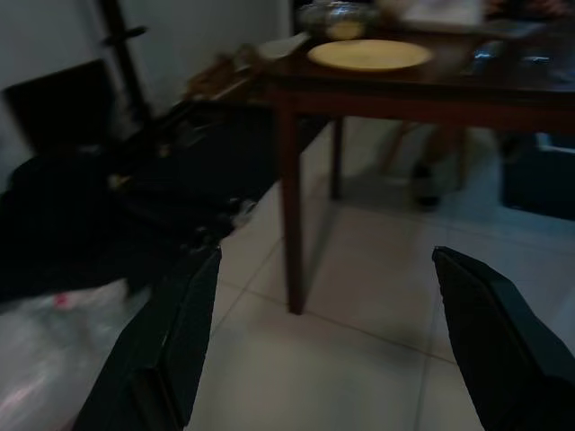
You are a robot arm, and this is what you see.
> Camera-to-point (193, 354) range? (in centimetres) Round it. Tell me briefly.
8cm or so.
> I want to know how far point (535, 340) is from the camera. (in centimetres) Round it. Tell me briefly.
Roughly 7cm from the viewpoint.
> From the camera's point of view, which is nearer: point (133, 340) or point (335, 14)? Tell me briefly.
Point (133, 340), I think.
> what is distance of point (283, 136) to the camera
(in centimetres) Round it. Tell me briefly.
Roughly 72cm.
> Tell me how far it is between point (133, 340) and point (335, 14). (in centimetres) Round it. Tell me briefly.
Looks like 84cm.
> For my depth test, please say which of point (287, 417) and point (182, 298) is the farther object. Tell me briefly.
Point (287, 417), it's more distant.
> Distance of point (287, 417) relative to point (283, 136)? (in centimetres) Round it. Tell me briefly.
Roughly 61cm.
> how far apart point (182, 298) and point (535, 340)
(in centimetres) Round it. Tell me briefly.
Roughly 7cm.
